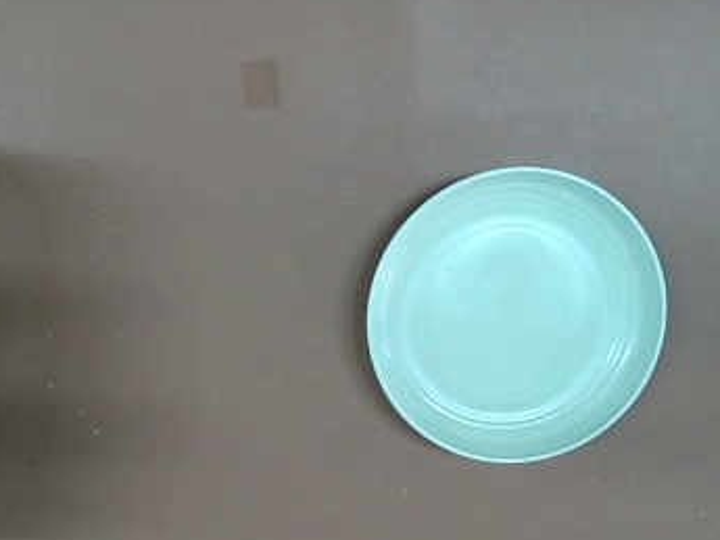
check: width of the pale mint-green plate seen at (518, 288) < 20 inches? Return a boolean.
true
